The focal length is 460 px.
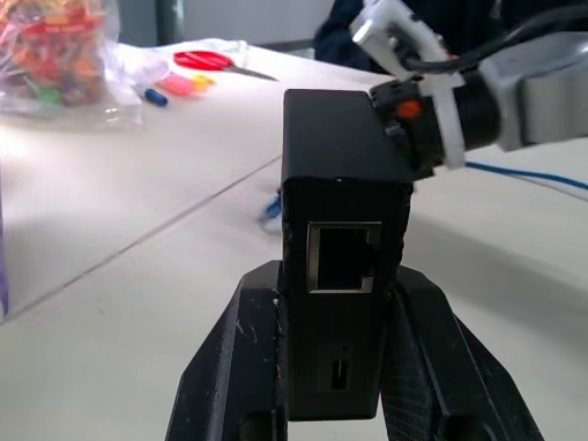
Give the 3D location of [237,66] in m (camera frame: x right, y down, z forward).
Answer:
(-0.083, -0.224, 0.672)

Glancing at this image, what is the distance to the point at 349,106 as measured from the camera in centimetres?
10.4

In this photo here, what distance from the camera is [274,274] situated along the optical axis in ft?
0.291

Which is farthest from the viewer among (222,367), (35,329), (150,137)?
(150,137)

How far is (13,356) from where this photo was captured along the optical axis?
19.7 centimetres

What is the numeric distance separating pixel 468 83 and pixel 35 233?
0.267m

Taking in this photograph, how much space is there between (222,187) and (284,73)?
1.207ft

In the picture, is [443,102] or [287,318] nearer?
[287,318]

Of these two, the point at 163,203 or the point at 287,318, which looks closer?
the point at 287,318

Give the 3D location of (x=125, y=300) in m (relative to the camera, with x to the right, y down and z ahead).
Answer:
(-0.087, 0.042, 0.233)

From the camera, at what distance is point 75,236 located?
0.904 feet

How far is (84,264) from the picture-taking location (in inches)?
10.00

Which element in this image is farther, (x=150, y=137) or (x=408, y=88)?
(x=150, y=137)

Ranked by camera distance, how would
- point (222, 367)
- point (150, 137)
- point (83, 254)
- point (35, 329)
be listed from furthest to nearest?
point (150, 137), point (83, 254), point (35, 329), point (222, 367)

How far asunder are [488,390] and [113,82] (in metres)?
0.436

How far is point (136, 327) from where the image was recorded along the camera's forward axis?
0.219 metres

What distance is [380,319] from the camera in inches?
3.22

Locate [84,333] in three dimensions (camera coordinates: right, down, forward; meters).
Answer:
(-0.100, 0.054, 0.213)

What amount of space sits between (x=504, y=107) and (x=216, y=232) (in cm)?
18.3

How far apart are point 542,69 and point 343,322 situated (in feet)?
0.720

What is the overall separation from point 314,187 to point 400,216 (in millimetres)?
15

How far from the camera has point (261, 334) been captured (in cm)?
6.9

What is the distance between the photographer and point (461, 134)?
25.7cm
